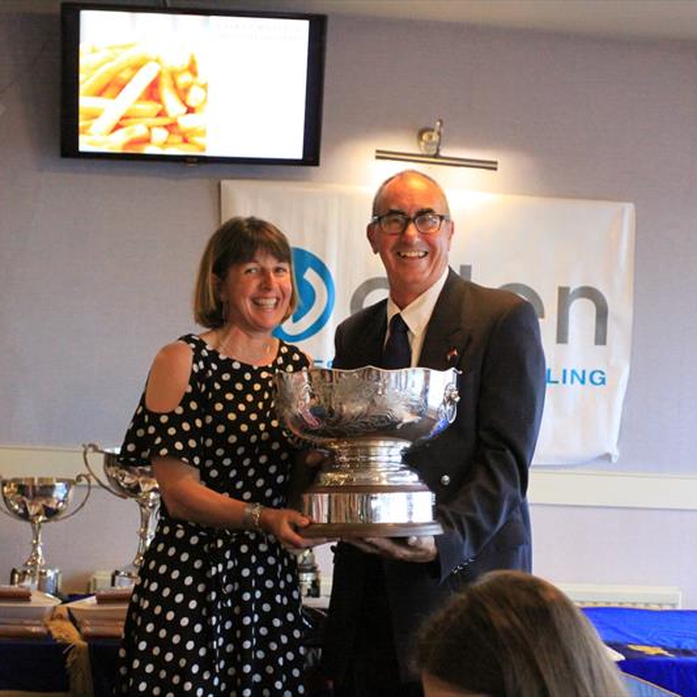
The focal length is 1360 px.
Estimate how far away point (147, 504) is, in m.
3.41
